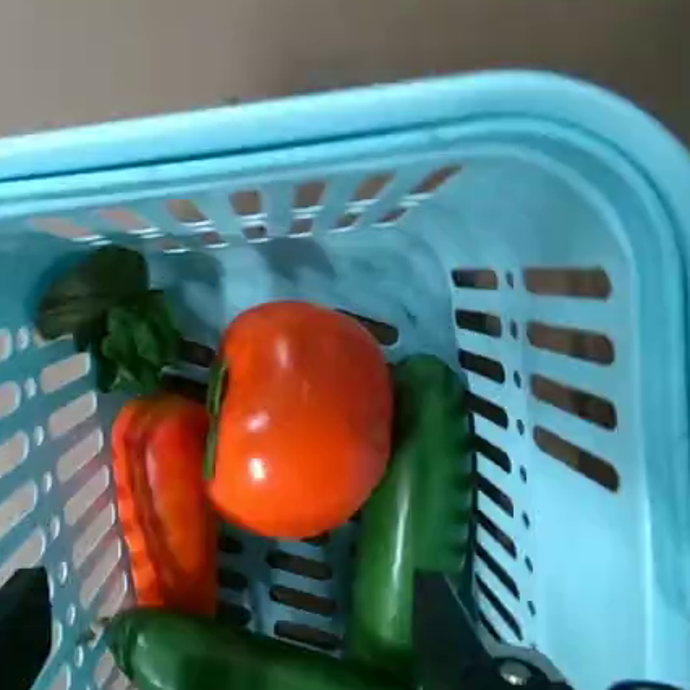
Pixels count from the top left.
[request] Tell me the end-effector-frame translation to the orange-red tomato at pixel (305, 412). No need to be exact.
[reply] Right by 2 cm, up by 3 cm, forward by 6 cm
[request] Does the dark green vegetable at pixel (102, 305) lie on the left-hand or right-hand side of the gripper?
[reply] Left
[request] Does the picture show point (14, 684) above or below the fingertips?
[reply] Below
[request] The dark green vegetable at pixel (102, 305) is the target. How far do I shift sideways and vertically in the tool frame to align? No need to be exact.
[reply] Left by 5 cm, up by 6 cm
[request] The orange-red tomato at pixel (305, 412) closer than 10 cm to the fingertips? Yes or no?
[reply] Yes
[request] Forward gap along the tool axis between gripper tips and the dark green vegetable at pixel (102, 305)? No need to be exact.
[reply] 9 cm
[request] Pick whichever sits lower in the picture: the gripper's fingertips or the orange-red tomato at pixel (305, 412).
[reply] The gripper's fingertips
